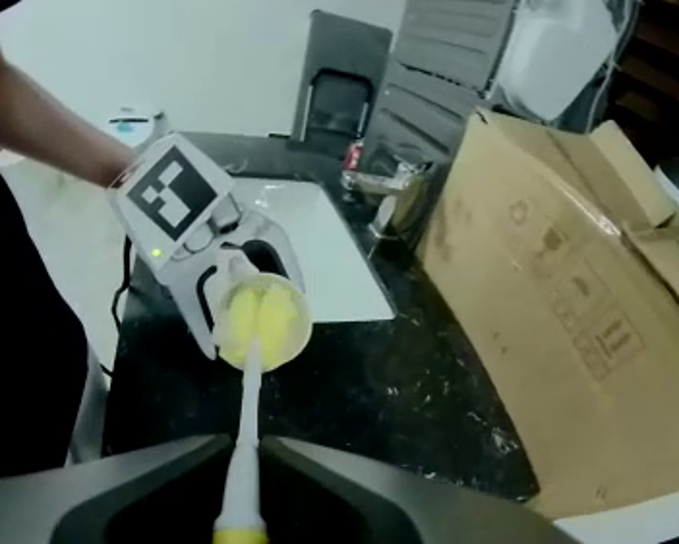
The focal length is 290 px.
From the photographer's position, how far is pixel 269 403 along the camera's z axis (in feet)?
0.91

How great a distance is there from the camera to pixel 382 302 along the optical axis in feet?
1.50

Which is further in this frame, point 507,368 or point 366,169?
point 366,169

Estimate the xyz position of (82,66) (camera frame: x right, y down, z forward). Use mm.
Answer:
(-1714, -1588, 1341)

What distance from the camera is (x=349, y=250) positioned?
21.26 inches

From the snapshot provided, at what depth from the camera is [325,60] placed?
6.332 feet

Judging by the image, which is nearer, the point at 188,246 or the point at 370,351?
the point at 188,246

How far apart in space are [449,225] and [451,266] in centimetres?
6.8

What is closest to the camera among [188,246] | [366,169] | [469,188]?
[188,246]

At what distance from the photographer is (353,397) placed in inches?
12.50

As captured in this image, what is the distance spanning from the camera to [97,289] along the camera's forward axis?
1084 mm

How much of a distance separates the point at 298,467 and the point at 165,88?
249.6 centimetres

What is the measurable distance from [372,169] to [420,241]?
633 millimetres

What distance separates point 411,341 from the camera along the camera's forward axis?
1.364ft

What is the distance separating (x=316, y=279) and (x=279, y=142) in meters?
0.59

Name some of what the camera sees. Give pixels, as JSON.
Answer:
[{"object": "cardboard box", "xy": [590, 306]}]

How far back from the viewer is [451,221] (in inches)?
19.89

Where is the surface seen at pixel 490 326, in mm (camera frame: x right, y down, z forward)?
(221, 74, 422)
